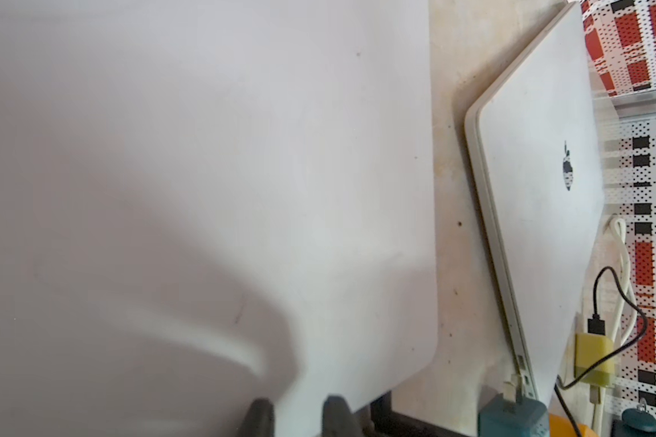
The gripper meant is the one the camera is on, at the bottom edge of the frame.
In this image, the white laptop sits on the gripper's right.
Ignoring sideways offset, the white laptop is ahead of the fingertips along the approach axis by 187 mm.
The up/down move of the end effector in its own frame that lines it up with the white laptop is 15 mm up.
